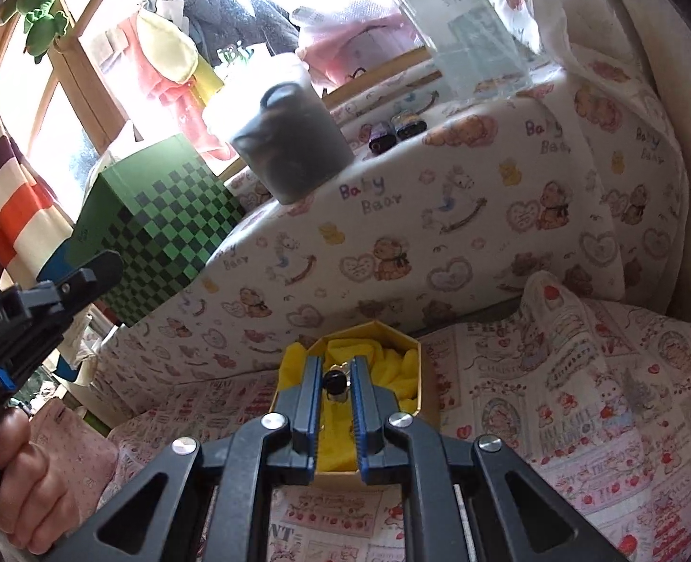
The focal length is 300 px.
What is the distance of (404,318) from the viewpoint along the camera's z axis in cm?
24.5

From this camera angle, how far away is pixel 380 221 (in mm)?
195

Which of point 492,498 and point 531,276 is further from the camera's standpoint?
point 531,276

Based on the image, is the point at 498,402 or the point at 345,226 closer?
the point at 498,402

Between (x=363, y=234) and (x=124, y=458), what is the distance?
510mm

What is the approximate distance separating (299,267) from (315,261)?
0.01 meters

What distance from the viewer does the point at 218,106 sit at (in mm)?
179

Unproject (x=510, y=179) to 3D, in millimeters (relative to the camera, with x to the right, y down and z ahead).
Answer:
(107, -66, 160)

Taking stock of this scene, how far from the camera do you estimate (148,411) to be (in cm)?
44.0

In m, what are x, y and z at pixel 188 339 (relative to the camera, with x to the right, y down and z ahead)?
(-0.194, 0.071, 0.321)

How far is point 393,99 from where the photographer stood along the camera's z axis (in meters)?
0.24

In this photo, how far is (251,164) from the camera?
8.36 inches

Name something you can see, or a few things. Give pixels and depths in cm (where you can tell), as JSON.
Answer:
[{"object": "yellow hexagonal jewelry box", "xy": [387, 347], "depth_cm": 22.1}, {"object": "striped curtain", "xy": [7, 195]}, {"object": "small black bead earring", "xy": [335, 382], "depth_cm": 11.5}]

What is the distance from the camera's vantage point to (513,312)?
0.20 m

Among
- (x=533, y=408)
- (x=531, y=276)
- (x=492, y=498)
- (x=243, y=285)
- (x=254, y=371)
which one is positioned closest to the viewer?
(x=492, y=498)

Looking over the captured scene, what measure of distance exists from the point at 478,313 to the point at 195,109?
72.4cm

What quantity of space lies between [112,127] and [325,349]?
0.49m

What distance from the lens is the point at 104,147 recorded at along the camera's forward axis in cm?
33.5
